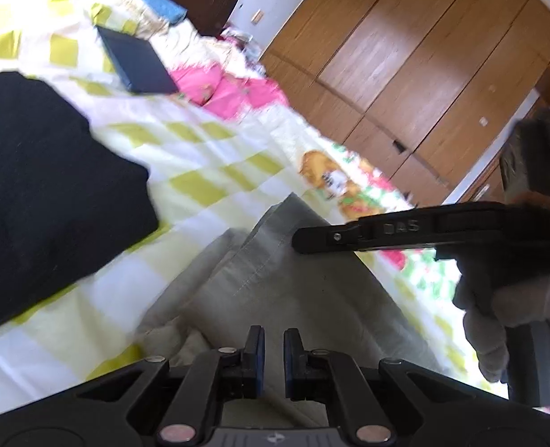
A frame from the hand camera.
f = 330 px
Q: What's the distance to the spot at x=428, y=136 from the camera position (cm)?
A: 208.2 centimeters
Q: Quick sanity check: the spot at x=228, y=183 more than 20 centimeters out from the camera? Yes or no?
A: yes
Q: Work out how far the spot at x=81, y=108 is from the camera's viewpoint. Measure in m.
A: 0.326 meters
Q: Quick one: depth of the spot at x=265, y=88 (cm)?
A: 115.9 centimeters
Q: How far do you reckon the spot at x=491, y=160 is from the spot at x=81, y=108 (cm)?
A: 299.7 centimeters
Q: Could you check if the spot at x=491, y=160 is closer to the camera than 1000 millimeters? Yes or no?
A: no
